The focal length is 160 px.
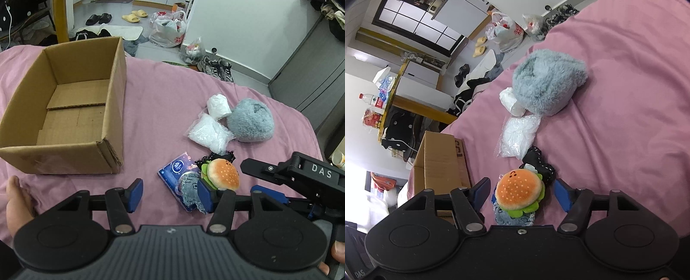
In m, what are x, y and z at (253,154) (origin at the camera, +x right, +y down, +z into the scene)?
(0.145, 0.018, 0.254)

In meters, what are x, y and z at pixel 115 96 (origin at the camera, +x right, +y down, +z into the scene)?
(-0.057, -0.048, 0.153)

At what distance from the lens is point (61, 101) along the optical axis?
0.213m

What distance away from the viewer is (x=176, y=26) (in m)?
0.880

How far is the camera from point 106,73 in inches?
9.50

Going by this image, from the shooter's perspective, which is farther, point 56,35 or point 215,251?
point 56,35

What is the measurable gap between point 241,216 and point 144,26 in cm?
155.5

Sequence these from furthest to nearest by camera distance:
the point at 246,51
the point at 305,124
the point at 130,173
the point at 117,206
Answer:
the point at 246,51 → the point at 305,124 → the point at 130,173 → the point at 117,206

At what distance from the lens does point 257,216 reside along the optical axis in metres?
0.064

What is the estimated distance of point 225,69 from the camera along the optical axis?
0.931m

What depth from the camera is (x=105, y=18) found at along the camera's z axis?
107.5cm

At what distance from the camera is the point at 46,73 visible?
0.607ft

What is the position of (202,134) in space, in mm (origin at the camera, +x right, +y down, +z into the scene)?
(46, -13, 228)

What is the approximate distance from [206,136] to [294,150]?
9.18 inches

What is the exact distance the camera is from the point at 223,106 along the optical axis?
0.807 feet

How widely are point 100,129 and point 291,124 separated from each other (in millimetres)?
417

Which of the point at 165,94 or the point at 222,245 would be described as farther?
the point at 165,94

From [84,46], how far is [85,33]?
88.6 cm

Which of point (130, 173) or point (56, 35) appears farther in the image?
point (56, 35)

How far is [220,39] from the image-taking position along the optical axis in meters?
0.945

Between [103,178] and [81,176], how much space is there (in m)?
0.029

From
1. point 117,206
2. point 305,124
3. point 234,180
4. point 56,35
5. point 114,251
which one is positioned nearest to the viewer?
point 114,251

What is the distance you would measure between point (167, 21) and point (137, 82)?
0.941m
